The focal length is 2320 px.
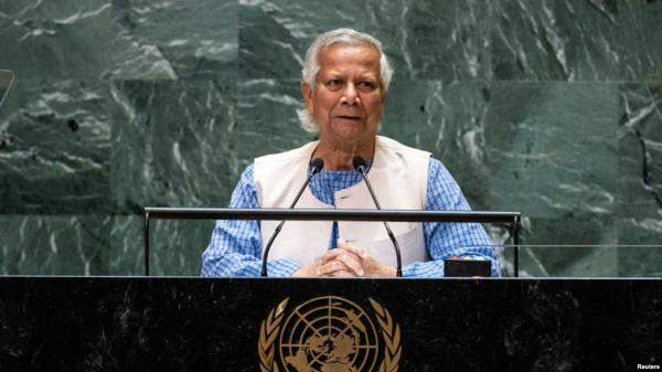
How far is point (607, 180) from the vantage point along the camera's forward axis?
1106cm

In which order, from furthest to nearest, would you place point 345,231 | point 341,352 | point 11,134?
point 11,134 > point 345,231 > point 341,352

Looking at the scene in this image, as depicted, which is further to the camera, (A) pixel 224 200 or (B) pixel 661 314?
(A) pixel 224 200

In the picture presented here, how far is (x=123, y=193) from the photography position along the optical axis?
36.2 ft

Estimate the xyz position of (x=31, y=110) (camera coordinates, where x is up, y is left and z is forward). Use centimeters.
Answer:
(36, 142, 1099)

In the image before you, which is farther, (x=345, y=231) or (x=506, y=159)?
(x=506, y=159)

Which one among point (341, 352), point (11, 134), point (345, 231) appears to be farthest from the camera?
point (11, 134)

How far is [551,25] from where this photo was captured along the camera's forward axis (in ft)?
36.4

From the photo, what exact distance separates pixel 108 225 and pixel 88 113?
55cm

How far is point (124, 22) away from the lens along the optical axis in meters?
11.0

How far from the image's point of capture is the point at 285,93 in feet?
36.1

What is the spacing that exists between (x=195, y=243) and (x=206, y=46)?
94cm

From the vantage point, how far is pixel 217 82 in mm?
11016

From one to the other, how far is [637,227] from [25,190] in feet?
9.57

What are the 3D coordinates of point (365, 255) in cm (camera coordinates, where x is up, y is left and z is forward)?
(-20, -10, 652)

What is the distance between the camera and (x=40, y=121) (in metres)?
11.0

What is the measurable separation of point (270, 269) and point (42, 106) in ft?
14.1

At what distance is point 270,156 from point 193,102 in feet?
10.6

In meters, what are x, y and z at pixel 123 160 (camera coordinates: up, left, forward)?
(0.12, 0.99, 11.01)

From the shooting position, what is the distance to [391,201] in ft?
24.5

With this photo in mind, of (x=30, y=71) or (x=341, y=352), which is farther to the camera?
(x=30, y=71)

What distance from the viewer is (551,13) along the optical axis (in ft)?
36.3

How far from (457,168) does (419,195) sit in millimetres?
3547
